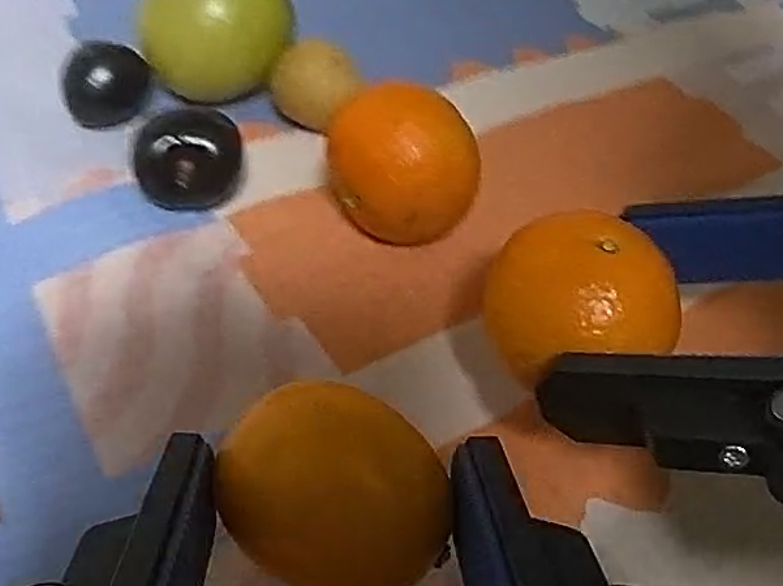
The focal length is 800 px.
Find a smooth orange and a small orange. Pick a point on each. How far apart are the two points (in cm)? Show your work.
Smooth orange: at (330, 488), depth ≈ 11.1 cm
Small orange: at (576, 278), depth ≈ 14.7 cm
Difference in the image plane ≈ 5.5 cm
Depth difference = 14.7 - 11.1 = 3.6 cm
Straight-line distance = √(difference in the image plane² + depth difference²) = √(5.5² + 3.6²) = 6.6 cm
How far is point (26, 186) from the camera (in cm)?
22.3
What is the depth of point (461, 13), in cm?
30.5
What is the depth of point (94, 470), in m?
0.161
